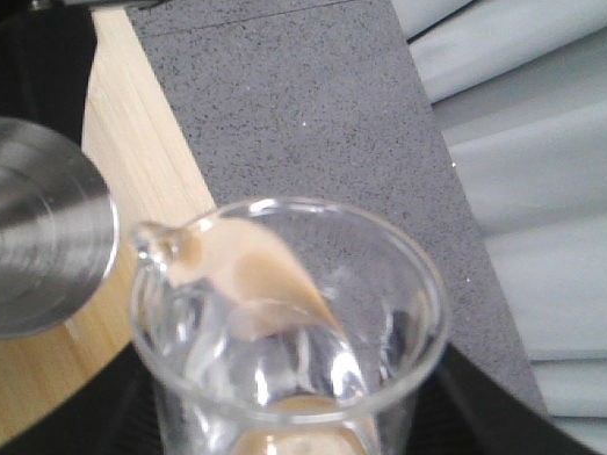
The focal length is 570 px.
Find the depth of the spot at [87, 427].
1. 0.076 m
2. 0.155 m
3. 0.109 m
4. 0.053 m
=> 1
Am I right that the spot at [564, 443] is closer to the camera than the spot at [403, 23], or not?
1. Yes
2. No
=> 1
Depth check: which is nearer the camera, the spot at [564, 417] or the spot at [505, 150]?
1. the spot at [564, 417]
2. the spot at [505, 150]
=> 2
